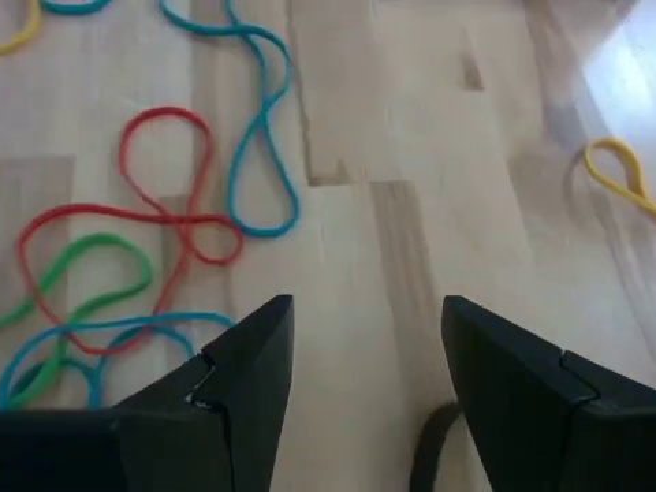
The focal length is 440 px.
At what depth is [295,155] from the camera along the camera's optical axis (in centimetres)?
18.1

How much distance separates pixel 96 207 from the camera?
162 millimetres

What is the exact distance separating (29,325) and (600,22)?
294 millimetres

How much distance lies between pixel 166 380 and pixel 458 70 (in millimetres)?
194

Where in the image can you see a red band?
(161, 193)

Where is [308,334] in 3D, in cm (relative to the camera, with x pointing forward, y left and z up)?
(15.8, 0.7, -3.1)

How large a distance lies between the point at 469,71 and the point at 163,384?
0.648 feet

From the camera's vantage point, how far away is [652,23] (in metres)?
0.234

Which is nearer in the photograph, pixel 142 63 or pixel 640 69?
pixel 142 63

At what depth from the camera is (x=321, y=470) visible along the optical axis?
14.4cm

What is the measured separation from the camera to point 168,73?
186 millimetres

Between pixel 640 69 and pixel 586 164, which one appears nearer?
pixel 586 164

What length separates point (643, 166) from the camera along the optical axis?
20.2cm

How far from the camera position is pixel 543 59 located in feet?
0.708

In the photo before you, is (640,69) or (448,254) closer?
(448,254)

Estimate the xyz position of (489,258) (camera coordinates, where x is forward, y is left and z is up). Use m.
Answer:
(0.176, -0.065, -0.005)

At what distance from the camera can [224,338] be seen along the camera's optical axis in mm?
80

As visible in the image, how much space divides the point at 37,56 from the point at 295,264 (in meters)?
0.136
